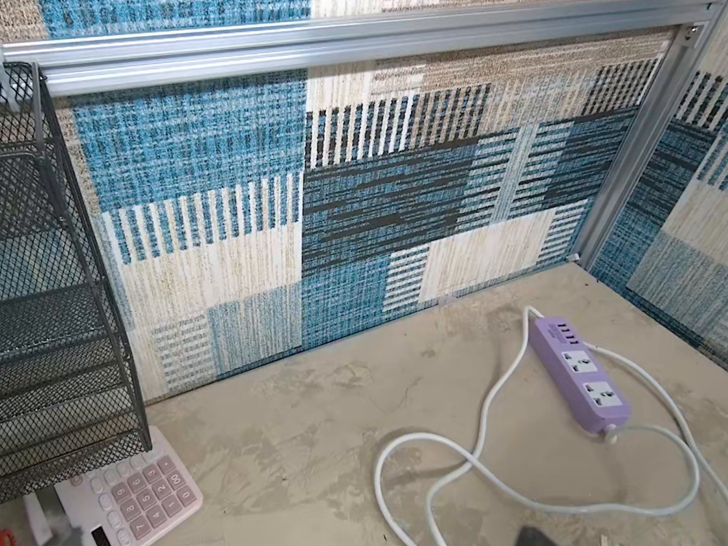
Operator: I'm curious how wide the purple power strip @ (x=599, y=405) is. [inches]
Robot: The purple power strip @ (x=599, y=405): about 2.5in.
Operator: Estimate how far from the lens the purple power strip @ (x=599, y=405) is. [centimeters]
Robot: Depth: 52.6cm.
